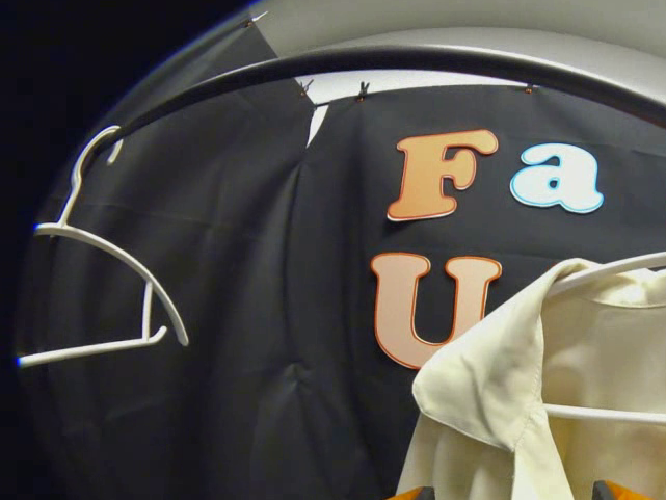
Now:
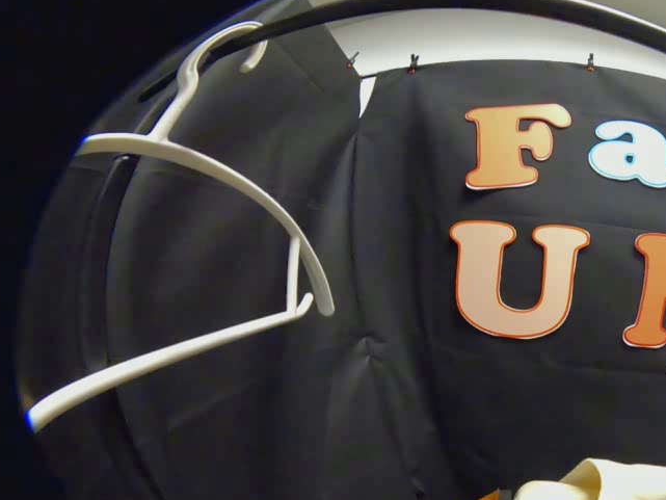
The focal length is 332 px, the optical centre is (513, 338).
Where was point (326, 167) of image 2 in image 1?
[266, 199]
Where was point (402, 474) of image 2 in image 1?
[332, 499]
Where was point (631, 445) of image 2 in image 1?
hidden
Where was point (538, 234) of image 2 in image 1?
[451, 266]
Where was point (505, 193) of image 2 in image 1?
[423, 224]
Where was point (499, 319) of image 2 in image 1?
[413, 351]
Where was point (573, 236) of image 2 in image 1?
[484, 268]
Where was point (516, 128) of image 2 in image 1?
[442, 157]
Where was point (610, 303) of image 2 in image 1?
hidden
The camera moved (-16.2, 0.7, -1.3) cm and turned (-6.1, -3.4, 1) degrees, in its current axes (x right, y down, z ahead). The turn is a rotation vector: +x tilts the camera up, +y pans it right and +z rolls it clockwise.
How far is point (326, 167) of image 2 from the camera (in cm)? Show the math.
In image 1: (266, 199)
Lens distortion: too large to triangulate
Depth ≈ 61.9 cm
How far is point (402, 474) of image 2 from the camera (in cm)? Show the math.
In image 1: (332, 499)
Lens distortion: too large to triangulate
Depth ≈ 92.9 cm
